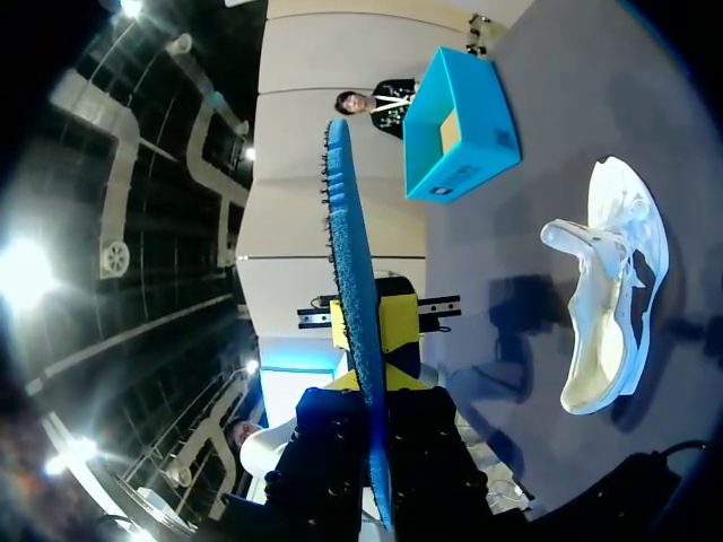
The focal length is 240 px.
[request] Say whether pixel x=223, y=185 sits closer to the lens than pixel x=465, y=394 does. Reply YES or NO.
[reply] NO
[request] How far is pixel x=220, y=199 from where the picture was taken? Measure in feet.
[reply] 12.9 feet
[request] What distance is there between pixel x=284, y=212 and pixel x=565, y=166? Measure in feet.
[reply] 5.7 feet
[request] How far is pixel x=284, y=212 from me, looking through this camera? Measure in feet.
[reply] 5.4 feet
